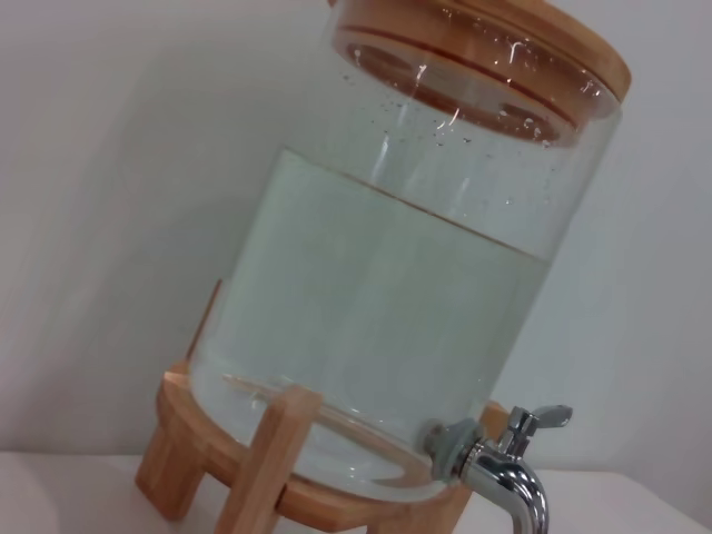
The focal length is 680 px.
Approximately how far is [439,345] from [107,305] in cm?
20.6

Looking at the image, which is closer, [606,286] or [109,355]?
[109,355]

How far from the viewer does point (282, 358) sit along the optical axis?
11.69 inches

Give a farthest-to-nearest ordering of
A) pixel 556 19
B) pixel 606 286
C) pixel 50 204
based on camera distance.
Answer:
1. pixel 606 286
2. pixel 50 204
3. pixel 556 19

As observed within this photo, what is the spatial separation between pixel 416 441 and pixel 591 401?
19.18 inches

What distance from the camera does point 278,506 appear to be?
265 mm

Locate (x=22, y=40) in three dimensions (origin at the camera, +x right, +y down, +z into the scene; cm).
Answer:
(-15.6, -11.0, 32.8)

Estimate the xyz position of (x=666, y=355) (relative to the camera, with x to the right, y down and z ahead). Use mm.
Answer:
(365, 98, 785)

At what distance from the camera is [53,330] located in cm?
38.2

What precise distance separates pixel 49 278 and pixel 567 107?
0.28m

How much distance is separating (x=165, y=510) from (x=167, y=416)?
0.12 metres

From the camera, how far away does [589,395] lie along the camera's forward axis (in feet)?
2.38

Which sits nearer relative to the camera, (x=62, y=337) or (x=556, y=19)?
(x=556, y=19)

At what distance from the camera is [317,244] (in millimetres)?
283

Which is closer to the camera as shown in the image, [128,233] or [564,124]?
[564,124]

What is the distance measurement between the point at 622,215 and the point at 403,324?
43.2 cm

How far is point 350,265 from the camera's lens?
0.28 metres

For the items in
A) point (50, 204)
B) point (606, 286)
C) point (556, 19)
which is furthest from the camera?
point (606, 286)

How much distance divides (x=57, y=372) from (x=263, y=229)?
0.18 metres

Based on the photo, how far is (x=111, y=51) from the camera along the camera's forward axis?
1.150 feet

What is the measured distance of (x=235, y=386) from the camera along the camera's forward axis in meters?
0.31

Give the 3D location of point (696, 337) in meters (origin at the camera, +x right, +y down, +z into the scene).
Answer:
(0.411, 0.079, 0.808)

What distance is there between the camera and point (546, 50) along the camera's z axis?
26.8cm
